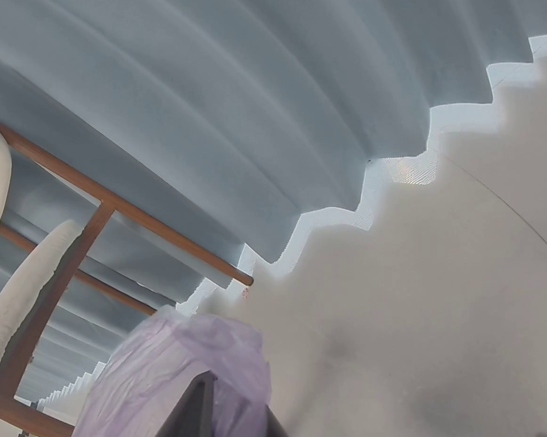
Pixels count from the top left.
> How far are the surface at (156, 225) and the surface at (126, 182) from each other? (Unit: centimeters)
12.3 cm.
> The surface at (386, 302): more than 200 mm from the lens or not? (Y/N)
Y.
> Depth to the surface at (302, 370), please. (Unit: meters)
0.381 m.
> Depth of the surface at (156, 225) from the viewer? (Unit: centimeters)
45.5 cm.
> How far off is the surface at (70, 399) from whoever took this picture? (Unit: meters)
0.878 m.
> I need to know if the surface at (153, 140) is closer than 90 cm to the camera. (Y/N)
Y.
